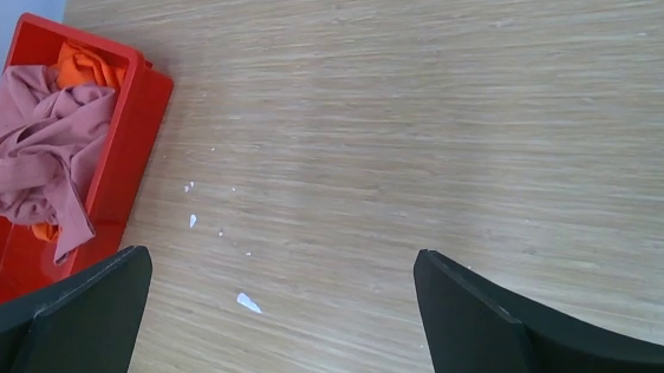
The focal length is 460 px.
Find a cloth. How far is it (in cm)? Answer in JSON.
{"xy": [34, 174], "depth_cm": 57.3}
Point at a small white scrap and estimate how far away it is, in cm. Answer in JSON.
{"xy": [242, 300], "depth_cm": 51.5}
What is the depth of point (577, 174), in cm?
35.8
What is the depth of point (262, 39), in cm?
53.1
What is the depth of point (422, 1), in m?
0.436
